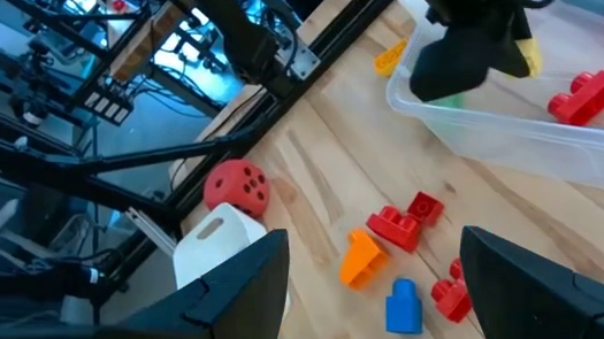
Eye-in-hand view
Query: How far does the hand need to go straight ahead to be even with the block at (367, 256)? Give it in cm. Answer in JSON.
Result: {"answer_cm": 31}
